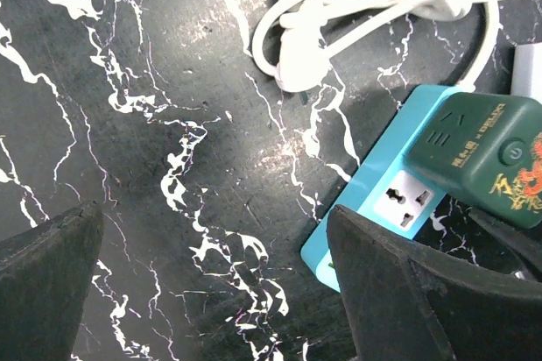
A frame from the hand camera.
Robot, is the teal power strip under 0.07 metres from your finger tips? No.
remaining gripper advance to the dark green cube plug? (Unit: m) 0.043
Which direction, left or right, aligns the end effector with the dark green cube plug? right
